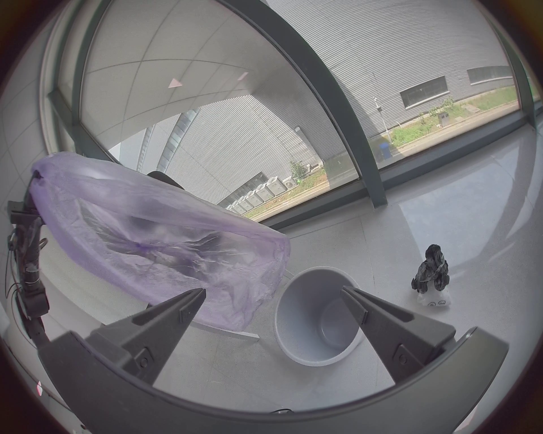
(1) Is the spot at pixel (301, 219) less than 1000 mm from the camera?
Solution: Yes.
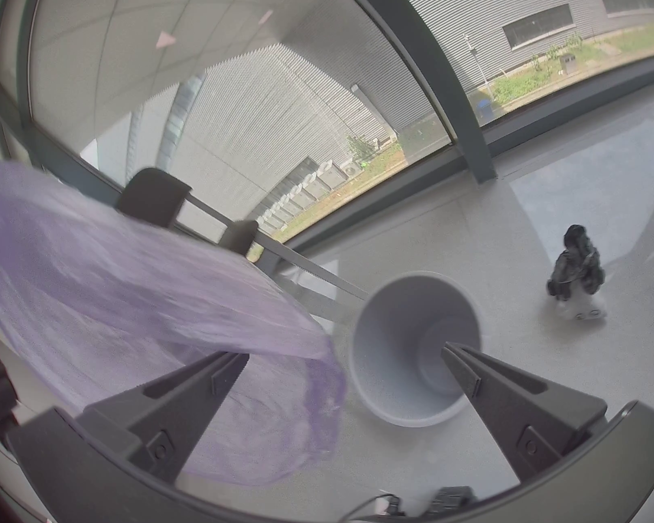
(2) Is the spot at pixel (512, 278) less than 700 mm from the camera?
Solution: Yes.
